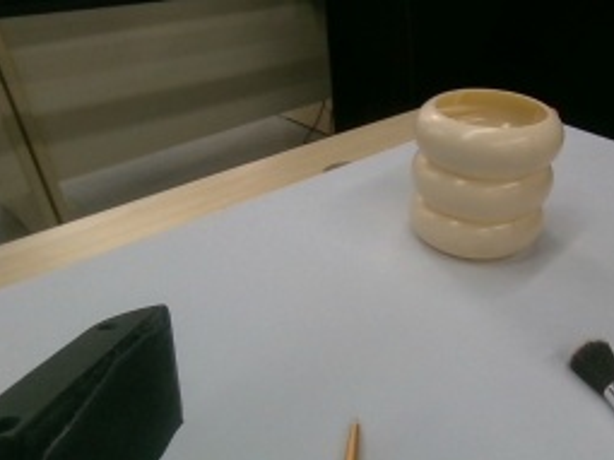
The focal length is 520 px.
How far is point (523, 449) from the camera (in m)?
0.258
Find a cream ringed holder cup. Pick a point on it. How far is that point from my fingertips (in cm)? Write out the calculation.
Where the fingertips would meet: at (415, 324), depth ≈ 11.4 cm
Cream ringed holder cup: at (489, 131), depth ≈ 32.9 cm
Ahead = object depth - fingertip depth = 32.9 - 11.4 = 21.5 cm
Right of the fingertips ≈ 6.6 cm
Down from the fingertips ≈ -10.7 cm
Total distance = √(ahead² + right² + down²) = √(21.5² + 6.6² + (-10.7)²) = 24.9 cm
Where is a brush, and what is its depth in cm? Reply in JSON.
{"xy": [593, 362], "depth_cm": 28.8}
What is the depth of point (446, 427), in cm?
26.8
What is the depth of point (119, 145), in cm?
144.9
